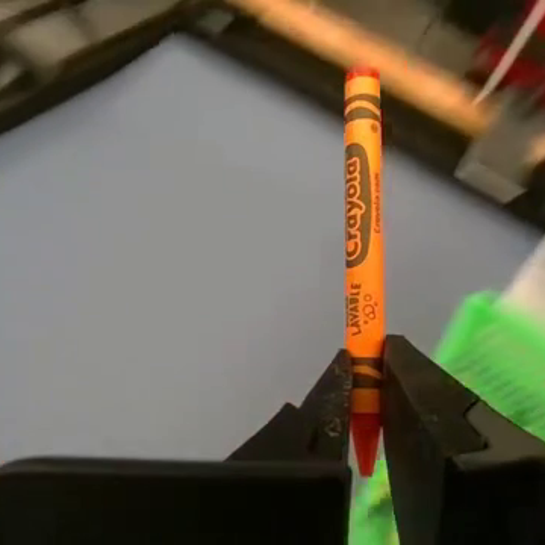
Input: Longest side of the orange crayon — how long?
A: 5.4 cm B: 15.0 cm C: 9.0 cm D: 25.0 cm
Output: C
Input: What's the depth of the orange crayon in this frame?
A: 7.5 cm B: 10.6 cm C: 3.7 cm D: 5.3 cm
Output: B
